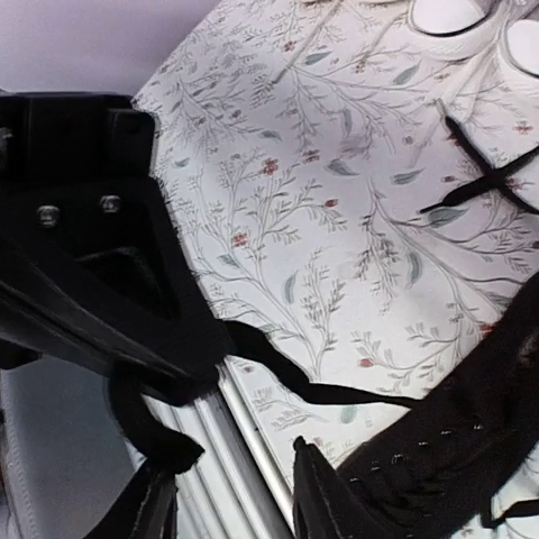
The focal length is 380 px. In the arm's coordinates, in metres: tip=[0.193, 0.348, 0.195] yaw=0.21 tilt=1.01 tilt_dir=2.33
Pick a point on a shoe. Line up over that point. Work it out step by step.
Shoe: pixel (453, 34)
Spot straight below the gripper: (233, 462)
Offset right in the picture ~ 0.111 m
Offset up in the picture ~ 0.262 m
Picture right, in the arm's axes = (cos(yaw), sin(yaw)) = (cos(0.21), sin(0.21)) = (0.978, 0.208)
Picture up, in the arm's axes = (-sin(yaw), cos(yaw)) = (-0.208, 0.978)
Move = offset right * picture right + offset up * picture up = 0.111 * (0.978, 0.208) + 0.262 * (-0.208, 0.978) = (0.054, 0.279) m
Goal = tip + move = (0.193, 0.348) + (0.054, 0.279) = (0.247, 0.627) m
Length of the move = sqrt(0.054**2 + 0.279**2) = 0.284 m
Lined up before moving (within 0.02 m)? 0.284 >= 0.02, so no
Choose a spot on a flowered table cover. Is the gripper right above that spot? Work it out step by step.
Flowered table cover: pixel (298, 179)
Spot straight below the gripper: (233, 462)
Offset right in the picture ~ -0.066 m, ignoring height (the point only appears right of the landing spot because of the viewpoint)
Offset up in the picture ~ 0.209 m
Picture right, in the arm's axes = (cos(yaw), sin(yaw)) = (cos(0.21), sin(0.21)) = (0.978, 0.208)
Picture up, in the arm's axes = (-sin(yaw), cos(yaw)) = (-0.208, 0.978)
Move = offset right * picture right + offset up * picture up = -0.066 * (0.978, 0.208) + 0.209 * (-0.208, 0.978) = (-0.108, 0.191) m
Goal = tip + move = (0.193, 0.348) + (-0.108, 0.191) = (0.085, 0.539) m
Length of the move = sqrt((-0.108)**2 + 0.191**2) = 0.219 m
Lined up (within 0.02 m)? 0.219 >= 0.02, so no
